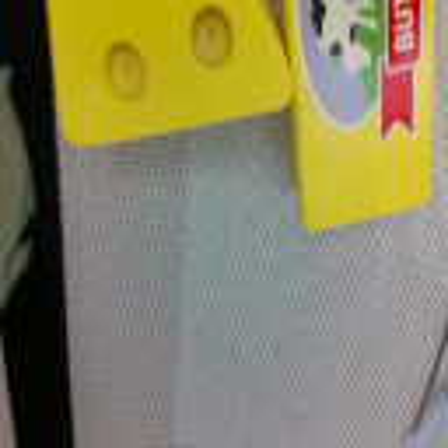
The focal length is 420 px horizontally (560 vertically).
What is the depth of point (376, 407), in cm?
15.5
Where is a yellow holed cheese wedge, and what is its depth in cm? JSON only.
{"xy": [166, 71], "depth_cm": 8.3}
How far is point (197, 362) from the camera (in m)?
0.144
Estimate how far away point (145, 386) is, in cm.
14.6
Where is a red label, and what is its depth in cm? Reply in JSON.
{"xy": [397, 99], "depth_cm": 10.2}
